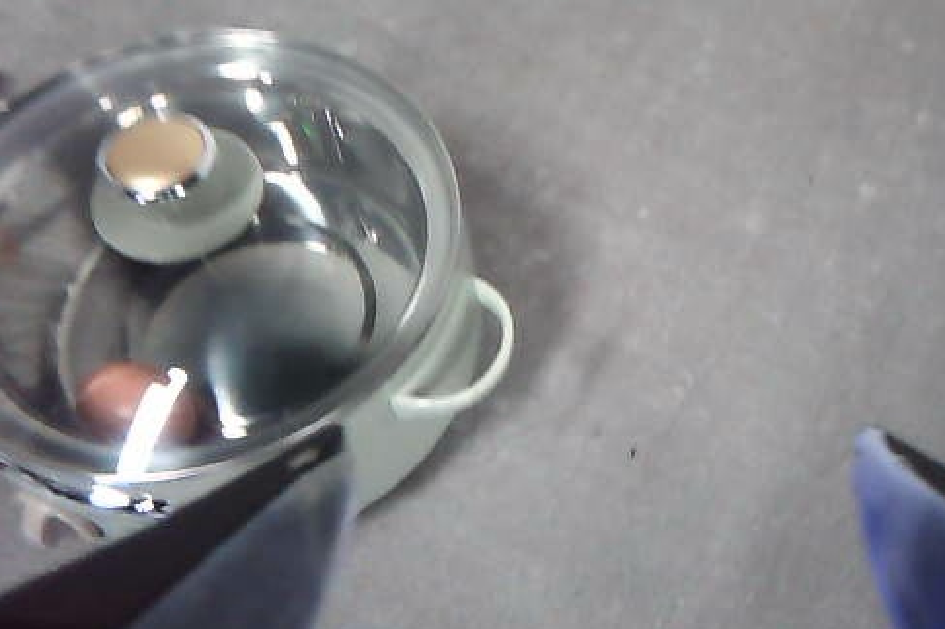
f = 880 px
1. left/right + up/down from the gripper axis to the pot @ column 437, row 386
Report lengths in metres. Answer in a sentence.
Move the gripper 0.077 metres to the left and 0.121 metres down.
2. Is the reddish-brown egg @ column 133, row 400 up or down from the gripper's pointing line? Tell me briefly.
You'd move down.
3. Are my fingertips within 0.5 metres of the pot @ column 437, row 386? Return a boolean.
true
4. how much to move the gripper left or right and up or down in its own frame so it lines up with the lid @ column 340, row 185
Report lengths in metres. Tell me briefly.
Move 0.151 metres to the left and 0.061 metres down.
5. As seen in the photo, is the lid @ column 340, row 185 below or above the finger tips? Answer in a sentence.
The lid @ column 340, row 185 appears above the finger tips in the photo.
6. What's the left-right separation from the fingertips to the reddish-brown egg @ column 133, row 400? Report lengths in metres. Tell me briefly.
Estimate: 0.223 metres to the left.
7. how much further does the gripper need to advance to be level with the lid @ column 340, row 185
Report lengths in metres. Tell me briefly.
Still 0.373 metres.
